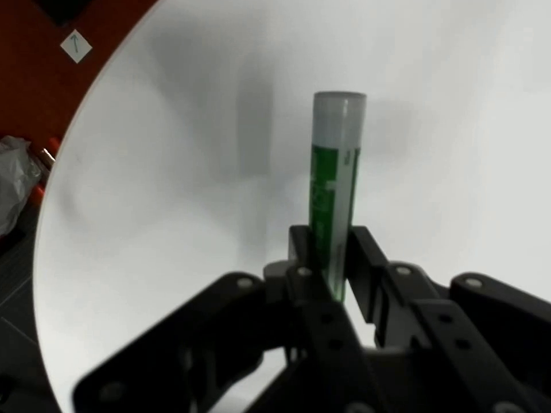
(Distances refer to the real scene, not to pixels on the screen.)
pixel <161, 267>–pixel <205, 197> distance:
5.8 cm
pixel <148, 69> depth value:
22.5 cm
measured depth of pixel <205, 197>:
25.5 cm
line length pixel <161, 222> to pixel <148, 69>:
9.2 cm
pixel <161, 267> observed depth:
27.2 cm
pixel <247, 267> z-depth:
27.4 cm
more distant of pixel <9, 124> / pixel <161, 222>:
pixel <9, 124>
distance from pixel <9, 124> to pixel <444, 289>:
107.8 cm
